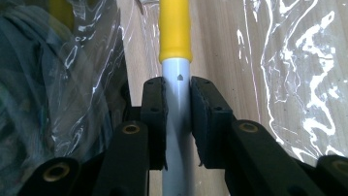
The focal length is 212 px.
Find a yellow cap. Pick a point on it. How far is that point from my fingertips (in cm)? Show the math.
Where the fingertips would meet: pixel (175, 91), depth ≈ 11.2 cm
Yellow cap: pixel (176, 55), depth ≈ 10.7 cm
Ahead = object depth - fingertip depth = 10.7 - 11.2 = -0.5 cm
Right of the fingertips ≈ 0.0 cm
Down from the fingertips ≈ -1.8 cm
Straight-line distance = √(ahead² + right² + down²) = √((-0.5)² + 0.0² + (-1.8)²) = 1.9 cm
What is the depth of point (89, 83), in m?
0.276
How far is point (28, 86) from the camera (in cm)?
24.0
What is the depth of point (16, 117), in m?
0.227
